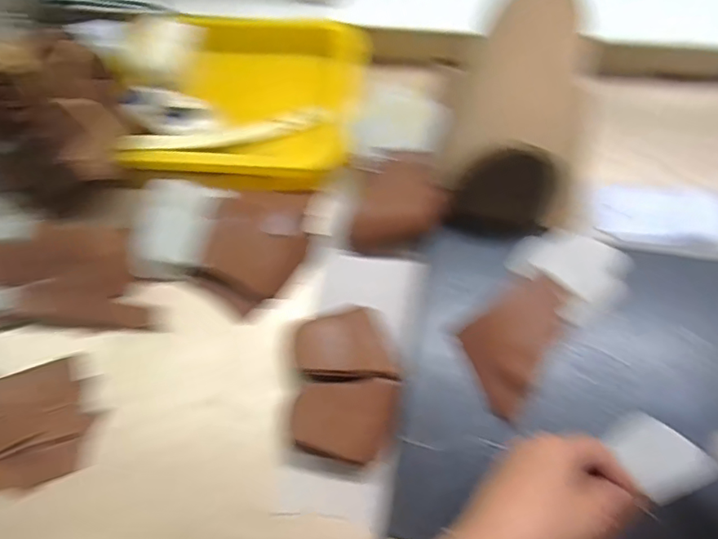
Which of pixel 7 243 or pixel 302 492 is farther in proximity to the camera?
pixel 7 243

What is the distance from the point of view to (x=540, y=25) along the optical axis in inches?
18.08

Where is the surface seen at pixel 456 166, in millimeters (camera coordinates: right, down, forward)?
(82, -86, 441)

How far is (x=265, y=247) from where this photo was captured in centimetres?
49.5

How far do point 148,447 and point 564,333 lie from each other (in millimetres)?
351

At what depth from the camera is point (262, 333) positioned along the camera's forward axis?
476mm

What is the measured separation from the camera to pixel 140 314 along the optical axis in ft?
1.576

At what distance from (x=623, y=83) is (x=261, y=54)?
374 millimetres

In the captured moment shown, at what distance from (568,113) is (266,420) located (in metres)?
0.390

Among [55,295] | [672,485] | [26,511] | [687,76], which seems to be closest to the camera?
[672,485]

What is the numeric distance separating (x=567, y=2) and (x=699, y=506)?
1.377ft

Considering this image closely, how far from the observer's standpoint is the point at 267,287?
1.599ft

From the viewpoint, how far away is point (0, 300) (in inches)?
18.61

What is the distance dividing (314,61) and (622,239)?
1.186 ft

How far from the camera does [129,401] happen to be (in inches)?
18.01

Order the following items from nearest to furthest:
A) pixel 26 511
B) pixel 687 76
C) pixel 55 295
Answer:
pixel 26 511
pixel 55 295
pixel 687 76

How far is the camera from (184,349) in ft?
1.561

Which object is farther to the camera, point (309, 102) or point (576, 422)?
point (309, 102)

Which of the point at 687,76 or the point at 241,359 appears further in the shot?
the point at 687,76

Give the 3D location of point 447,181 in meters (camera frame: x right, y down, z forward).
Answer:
(0.076, -0.075, 0.450)

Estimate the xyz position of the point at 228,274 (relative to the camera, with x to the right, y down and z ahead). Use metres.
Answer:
(-0.120, 0.005, 0.483)

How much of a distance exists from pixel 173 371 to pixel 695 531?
422 mm

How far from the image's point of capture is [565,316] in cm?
42.7
